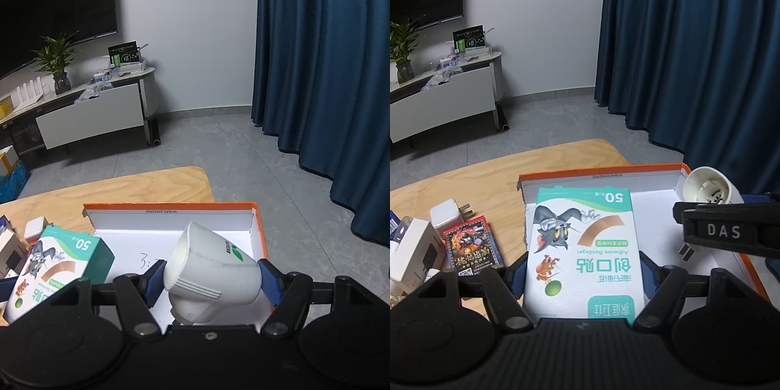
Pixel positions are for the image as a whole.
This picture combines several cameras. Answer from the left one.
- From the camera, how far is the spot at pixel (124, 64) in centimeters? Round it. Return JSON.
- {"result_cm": 117}
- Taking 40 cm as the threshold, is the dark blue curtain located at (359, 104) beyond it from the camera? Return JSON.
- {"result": true}
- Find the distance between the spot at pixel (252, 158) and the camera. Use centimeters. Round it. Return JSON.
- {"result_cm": 115}
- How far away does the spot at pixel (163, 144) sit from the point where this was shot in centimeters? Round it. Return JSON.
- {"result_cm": 132}
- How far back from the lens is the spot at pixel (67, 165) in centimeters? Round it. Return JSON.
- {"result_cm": 124}
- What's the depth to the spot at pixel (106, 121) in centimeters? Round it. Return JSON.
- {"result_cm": 105}
